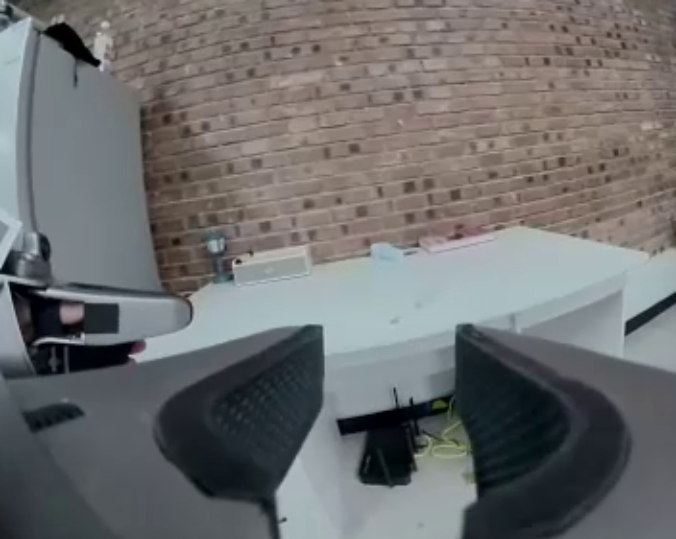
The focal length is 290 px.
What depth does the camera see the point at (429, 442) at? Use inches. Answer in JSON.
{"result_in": 41.4}
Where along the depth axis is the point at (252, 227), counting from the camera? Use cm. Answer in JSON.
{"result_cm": 107.2}
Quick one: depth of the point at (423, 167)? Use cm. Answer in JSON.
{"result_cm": 99.4}
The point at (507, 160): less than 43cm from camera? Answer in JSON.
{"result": false}
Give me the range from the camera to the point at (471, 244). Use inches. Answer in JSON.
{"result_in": 35.7}
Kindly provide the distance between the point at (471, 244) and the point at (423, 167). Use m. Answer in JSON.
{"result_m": 0.338}
